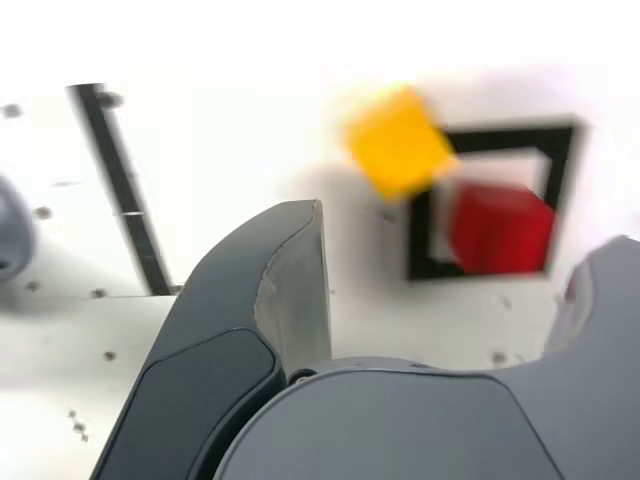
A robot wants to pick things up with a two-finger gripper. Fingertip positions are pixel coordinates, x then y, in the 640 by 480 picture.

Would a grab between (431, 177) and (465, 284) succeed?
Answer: No

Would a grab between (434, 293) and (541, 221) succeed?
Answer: No

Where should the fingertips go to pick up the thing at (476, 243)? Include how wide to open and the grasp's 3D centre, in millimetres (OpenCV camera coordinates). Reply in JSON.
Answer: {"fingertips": [[441, 262], [558, 187]], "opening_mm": 77, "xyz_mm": [106, -8, 231]}

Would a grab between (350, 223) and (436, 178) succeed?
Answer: No

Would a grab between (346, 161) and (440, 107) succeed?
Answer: Yes

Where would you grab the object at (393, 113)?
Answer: [[345, 166], [445, 103]]

